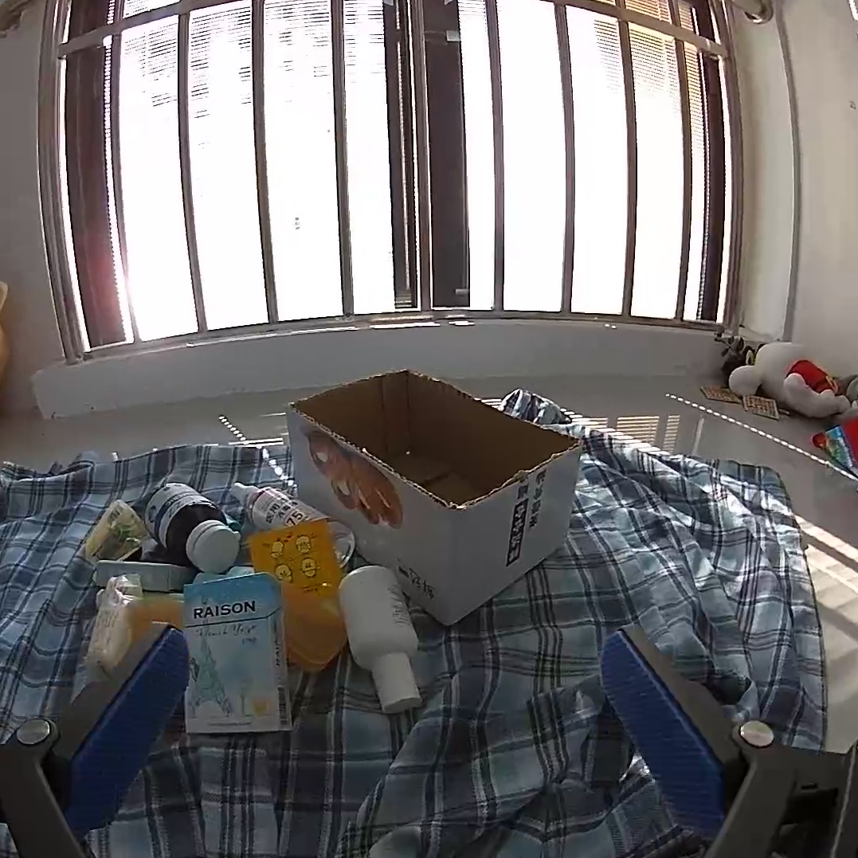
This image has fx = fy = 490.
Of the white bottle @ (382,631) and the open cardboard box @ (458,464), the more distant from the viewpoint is the open cardboard box.
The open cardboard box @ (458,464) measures 16.0 cm across.
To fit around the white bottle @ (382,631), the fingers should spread 3.8 cm.
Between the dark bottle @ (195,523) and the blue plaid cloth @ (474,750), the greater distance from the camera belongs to the dark bottle.
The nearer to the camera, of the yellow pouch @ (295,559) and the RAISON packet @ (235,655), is the RAISON packet.
